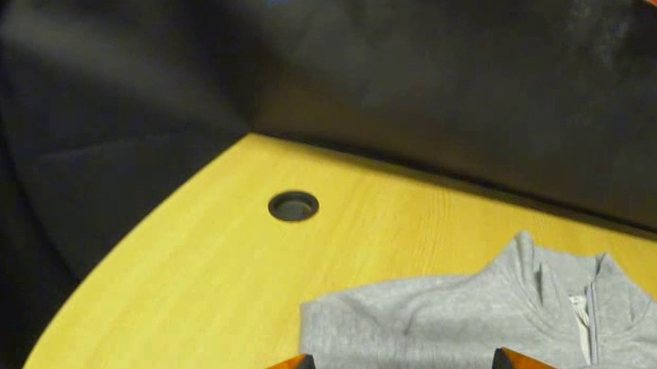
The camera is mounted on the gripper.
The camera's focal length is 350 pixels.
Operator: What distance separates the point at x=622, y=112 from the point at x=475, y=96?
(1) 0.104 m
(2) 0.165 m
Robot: (2) 0.165 m
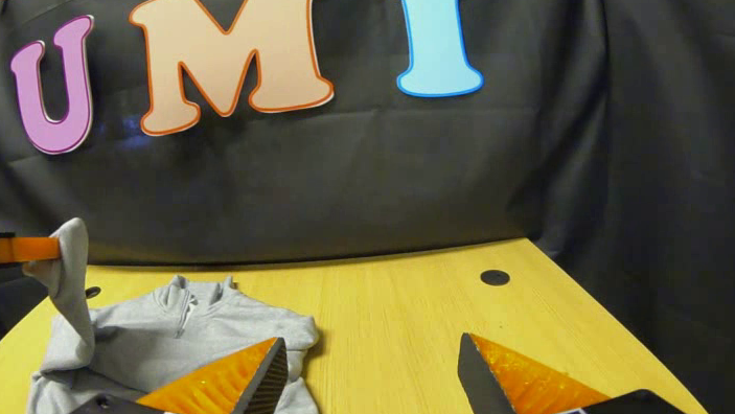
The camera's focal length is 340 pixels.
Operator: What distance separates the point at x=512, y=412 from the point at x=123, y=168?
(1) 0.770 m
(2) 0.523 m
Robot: (1) 0.770 m
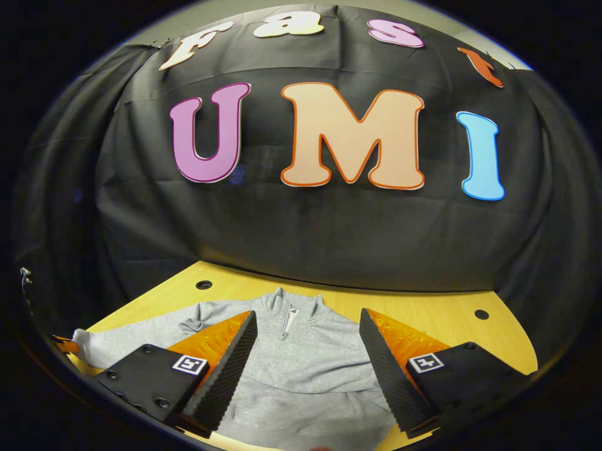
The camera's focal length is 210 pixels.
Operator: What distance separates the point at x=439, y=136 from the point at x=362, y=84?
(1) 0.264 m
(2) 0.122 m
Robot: (1) 0.264 m
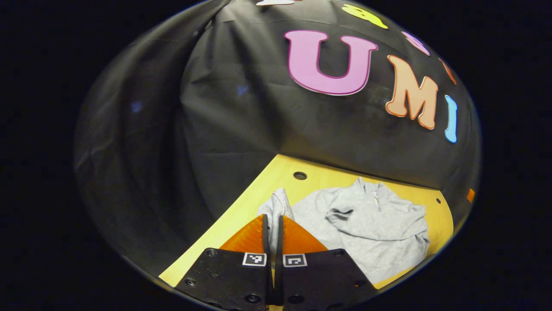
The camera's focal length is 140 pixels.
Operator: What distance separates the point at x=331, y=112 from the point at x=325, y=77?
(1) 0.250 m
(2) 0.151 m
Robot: (2) 0.151 m
